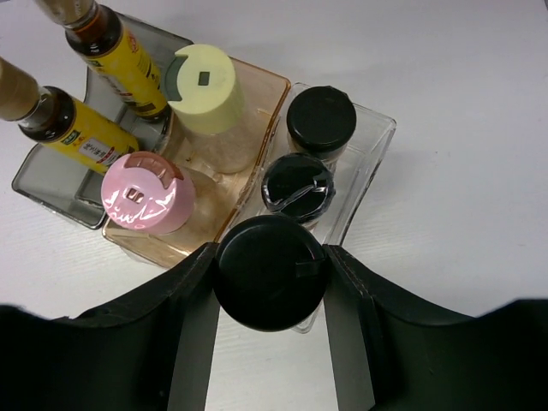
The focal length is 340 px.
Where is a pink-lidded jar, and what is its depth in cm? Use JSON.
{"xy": [151, 196], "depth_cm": 19.1}
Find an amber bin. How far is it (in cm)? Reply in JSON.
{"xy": [265, 87], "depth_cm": 25.6}
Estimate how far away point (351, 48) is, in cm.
31.4
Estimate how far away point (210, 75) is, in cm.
20.0
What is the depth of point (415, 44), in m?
0.310
